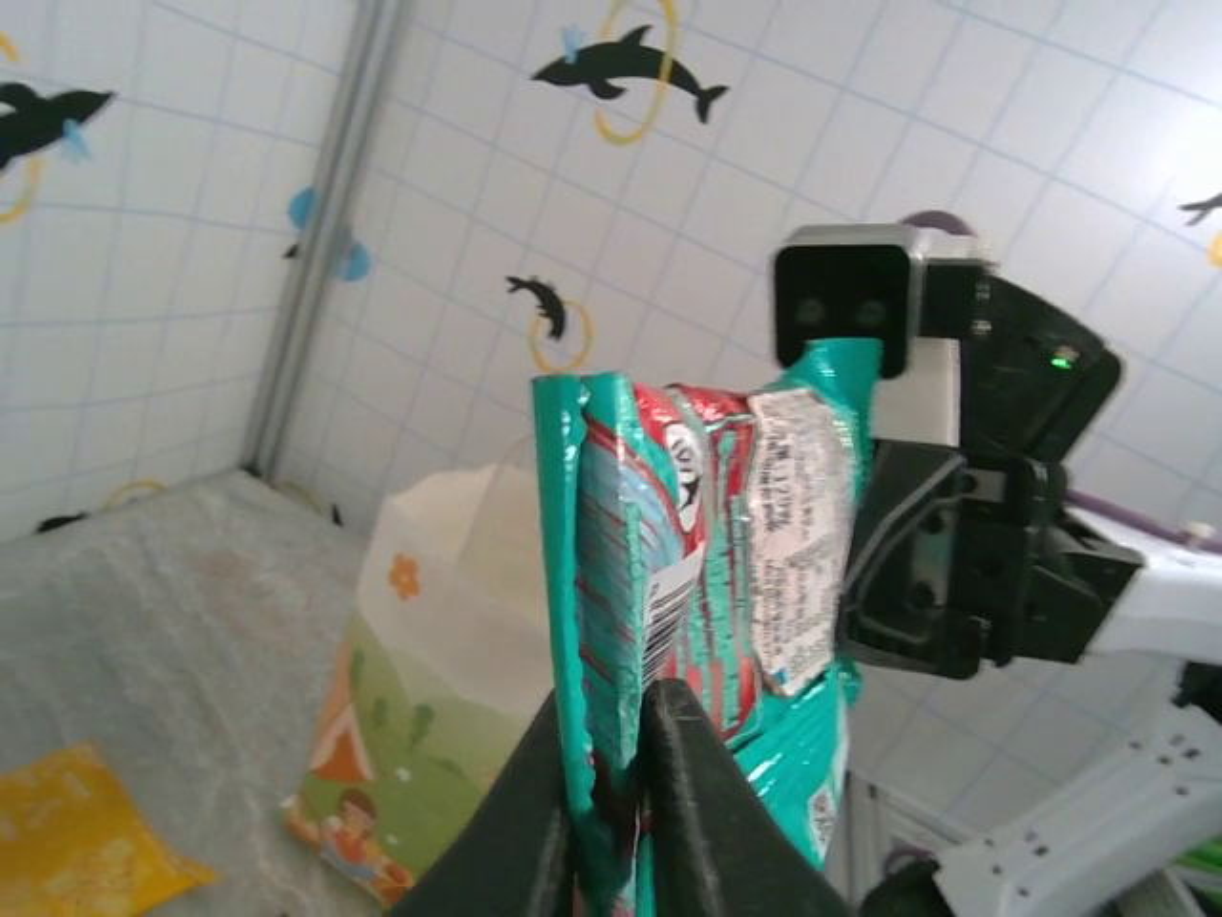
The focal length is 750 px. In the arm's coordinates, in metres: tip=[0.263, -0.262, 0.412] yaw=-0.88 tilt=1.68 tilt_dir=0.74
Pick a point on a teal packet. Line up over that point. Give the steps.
Teal packet: at (697, 505)
Spot straight below the gripper: (619, 720)
Error right in the picture ≈ -0.002 m
Error up in the picture ≈ 0.009 m
Picture right, in the arm's axes = (cos(yaw), sin(yaw)) = (cos(-0.88), sin(-0.88)) = (0.637, -0.771)
Picture up, in the arm's axes = (-sin(yaw), cos(yaw)) = (0.771, 0.637)
Move = error right × picture right + error up × picture up = -0.002 × (0.637, -0.771) + 0.009 × (0.771, 0.637) = (0.006, 0.007) m
New position = tip + move = (0.263, -0.262) + (0.006, 0.007) = (0.269, -0.255) m
Distance to move = √(0.006² + 0.007²) = 0.009 m
Lined up already (within 0.02 m)? 0.009 < 0.02, so yes
